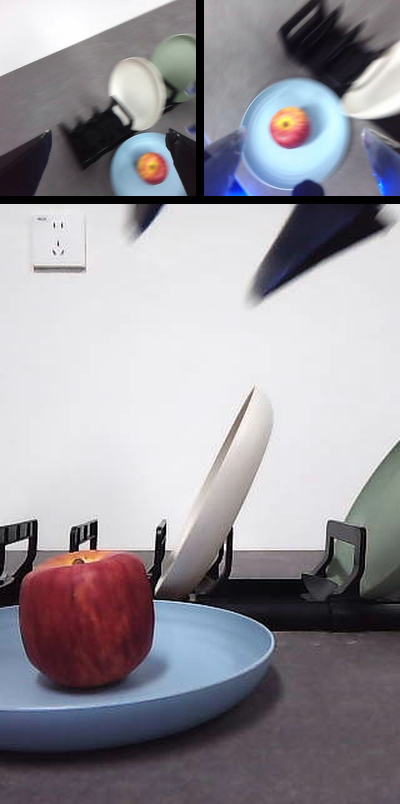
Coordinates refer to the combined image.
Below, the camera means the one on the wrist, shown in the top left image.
What's the left-right and up-down distance between where the gripper is pointing and the plate at pixel (125,174) (m)? Leave out the unit. Use signs: + is right and down.
Answer: +0.041, +0.285
What's the left-right and up-down distance between where the gripper is pointing and the apple at pixel (152,168) (m)? Leave out the unit. Positive means right and down.
Answer: +0.099, +0.231
What's the left-right and up-down distance between where the gripper is pointing and the rack at pixel (98,136) (m)? Leave out the unit. Use signs: + is right and down.
Answer: -0.032, +0.223
How far off is the rack at pixel (98,136) from whoever took this picture (m)? Leave out the unit.
Answer: 0.540
Robot self-check: advance 0.3 metres in gripper direction; still short of the apple at pixel (152,168)? (yes/no)
Answer: No.
